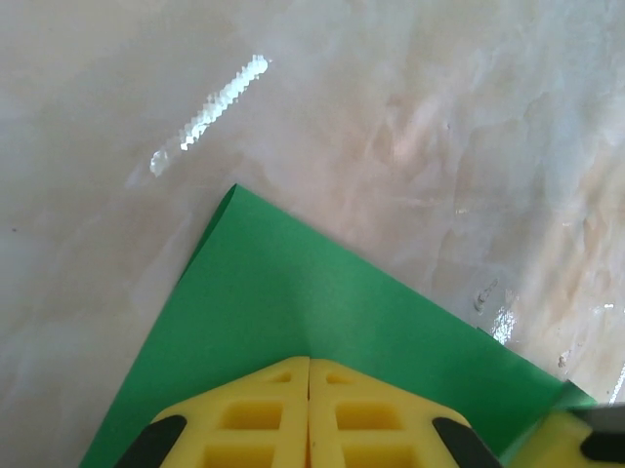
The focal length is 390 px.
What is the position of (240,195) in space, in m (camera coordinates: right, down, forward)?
(-0.014, -0.009, 0.081)

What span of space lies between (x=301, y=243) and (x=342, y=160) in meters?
0.02

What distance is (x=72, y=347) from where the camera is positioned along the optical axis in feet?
0.22

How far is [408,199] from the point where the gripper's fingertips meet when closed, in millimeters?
55

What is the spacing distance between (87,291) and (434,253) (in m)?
0.09

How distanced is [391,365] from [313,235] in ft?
0.15

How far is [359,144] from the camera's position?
0.10 metres

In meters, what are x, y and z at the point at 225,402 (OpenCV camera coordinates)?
(-0.015, 0.030, 0.070)

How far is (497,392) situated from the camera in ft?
0.45

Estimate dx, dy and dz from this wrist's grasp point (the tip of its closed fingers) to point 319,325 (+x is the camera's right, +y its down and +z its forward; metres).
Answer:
(0.003, -0.013, 0.001)

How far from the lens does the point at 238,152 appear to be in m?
0.08

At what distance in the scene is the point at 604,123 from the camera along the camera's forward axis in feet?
0.54

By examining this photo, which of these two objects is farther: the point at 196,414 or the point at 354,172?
the point at 354,172

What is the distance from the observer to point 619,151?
175mm

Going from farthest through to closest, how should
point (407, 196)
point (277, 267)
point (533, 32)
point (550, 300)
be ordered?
point (550, 300) > point (533, 32) > point (407, 196) > point (277, 267)

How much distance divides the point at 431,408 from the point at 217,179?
5.9 cm

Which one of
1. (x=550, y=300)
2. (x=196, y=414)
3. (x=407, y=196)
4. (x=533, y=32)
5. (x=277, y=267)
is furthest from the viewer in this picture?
(x=550, y=300)

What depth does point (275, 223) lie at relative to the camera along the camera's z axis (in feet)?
0.28

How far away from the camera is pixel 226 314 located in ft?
0.27

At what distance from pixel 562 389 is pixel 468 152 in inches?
4.60

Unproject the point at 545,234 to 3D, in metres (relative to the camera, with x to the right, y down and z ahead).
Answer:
(0.093, -0.001, 0.148)

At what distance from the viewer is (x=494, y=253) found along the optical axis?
0.13m

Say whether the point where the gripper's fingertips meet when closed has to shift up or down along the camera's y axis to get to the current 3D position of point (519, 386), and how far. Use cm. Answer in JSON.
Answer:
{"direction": "down", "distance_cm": 2.3}

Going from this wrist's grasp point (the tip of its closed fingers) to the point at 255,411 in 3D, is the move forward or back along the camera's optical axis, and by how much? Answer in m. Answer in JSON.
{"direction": "back", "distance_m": 0.021}

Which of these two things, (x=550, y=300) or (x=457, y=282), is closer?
(x=457, y=282)

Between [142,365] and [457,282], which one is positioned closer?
[142,365]

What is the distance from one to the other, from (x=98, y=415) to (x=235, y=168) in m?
0.06
